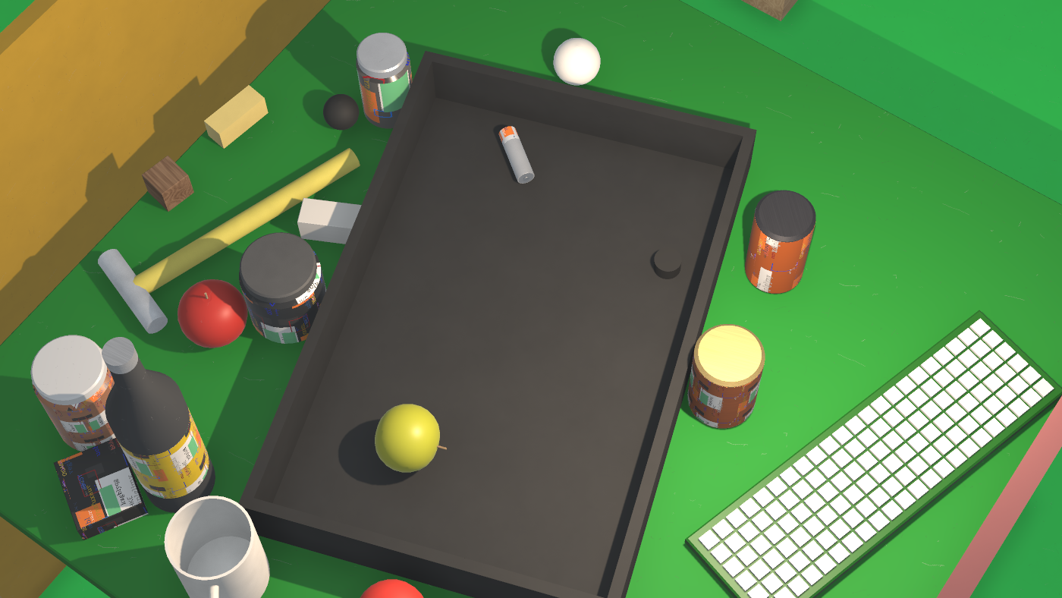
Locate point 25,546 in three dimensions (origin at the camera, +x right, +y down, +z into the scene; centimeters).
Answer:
(-71.0, 34.8, 243.6)

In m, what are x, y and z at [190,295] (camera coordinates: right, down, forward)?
(-0.373, -0.004, 1.898)

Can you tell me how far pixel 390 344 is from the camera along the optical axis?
1937mm

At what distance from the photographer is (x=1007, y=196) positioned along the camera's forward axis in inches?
79.67

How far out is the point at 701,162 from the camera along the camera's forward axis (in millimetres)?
2049

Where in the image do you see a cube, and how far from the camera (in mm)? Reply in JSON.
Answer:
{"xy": [168, 183], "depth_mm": 2002}

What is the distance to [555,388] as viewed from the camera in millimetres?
1908

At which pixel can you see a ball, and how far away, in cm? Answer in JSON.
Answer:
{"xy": [576, 61], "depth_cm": 206.3}

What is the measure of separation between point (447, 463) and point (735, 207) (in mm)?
435

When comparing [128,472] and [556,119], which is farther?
[556,119]

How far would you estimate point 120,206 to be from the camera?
2.180 m

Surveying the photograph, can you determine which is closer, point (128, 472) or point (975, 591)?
point (128, 472)

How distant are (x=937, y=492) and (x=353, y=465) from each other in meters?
0.621

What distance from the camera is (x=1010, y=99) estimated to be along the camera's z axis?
296.1 centimetres

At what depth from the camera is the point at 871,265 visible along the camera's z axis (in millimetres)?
1981

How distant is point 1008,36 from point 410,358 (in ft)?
5.100

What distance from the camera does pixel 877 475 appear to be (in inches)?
72.34

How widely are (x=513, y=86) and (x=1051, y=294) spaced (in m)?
0.659
